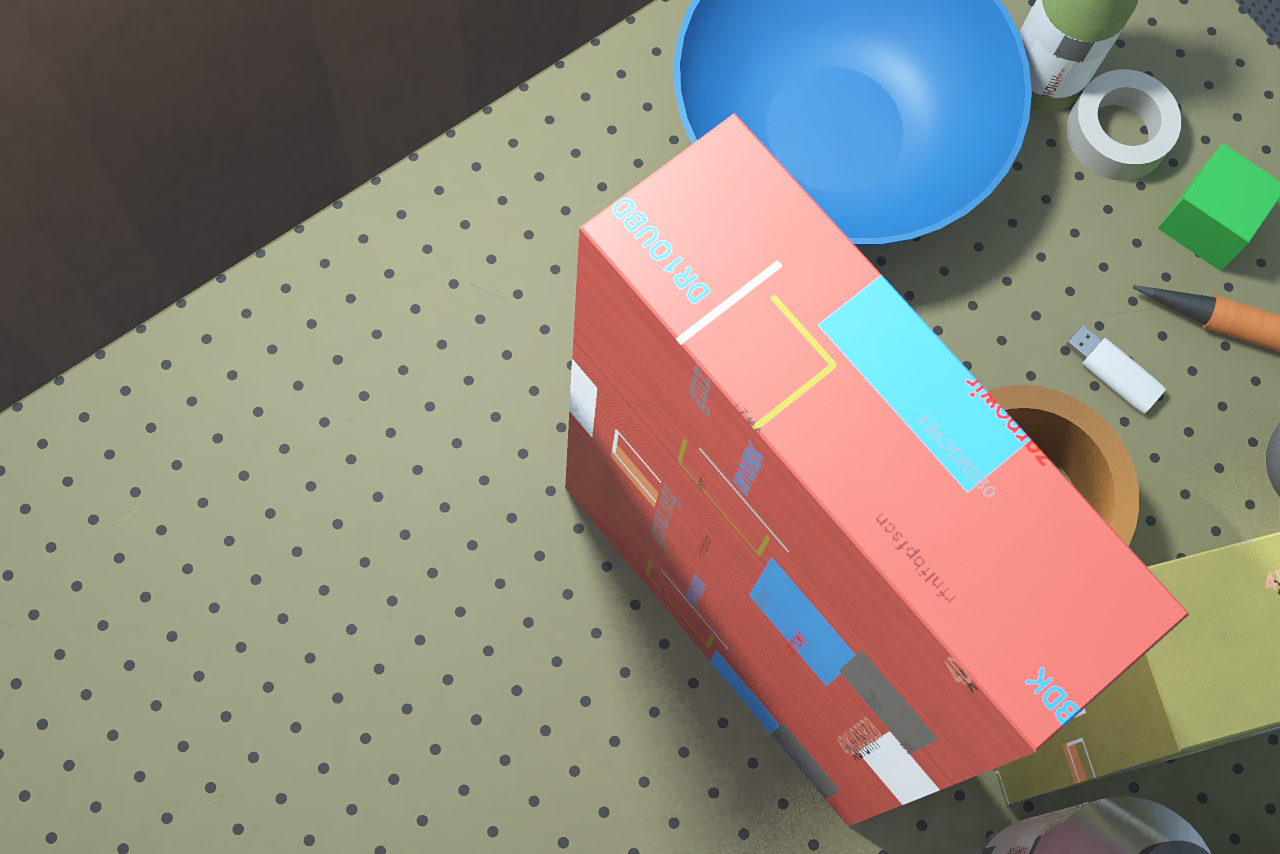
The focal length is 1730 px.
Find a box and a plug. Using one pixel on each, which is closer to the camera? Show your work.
Box: at (833, 490), depth: about 49.4 cm
Plug: at (1116, 369), depth: about 82.8 cm
Compare the depths: 49.4 < 82.8
Answer: box
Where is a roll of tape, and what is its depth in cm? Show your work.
Pixel: (1132, 97)
Edges: (1089, 168), (1157, 81)
Size in the image = sqrt((1157 - 1089)^2 + (168 - 81)^2) = 110 px
Actual size: about 5.6 cm
Depth = focal length * actual size / size in the image = 1730 * 5.6 / 110 = 88.1 cm
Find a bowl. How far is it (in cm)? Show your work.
Pixel: (865, 101)
Edges: (683, 123), (1027, 123)
Size in the image = 1027 - 683 = 344 px
Actual size: about 16.1 cm
Depth = focal length * actual size / size in the image = 1730 * 16.1 / 344 = 81.0 cm
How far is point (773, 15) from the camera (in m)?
0.859
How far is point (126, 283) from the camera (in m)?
1.174
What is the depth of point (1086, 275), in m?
0.850
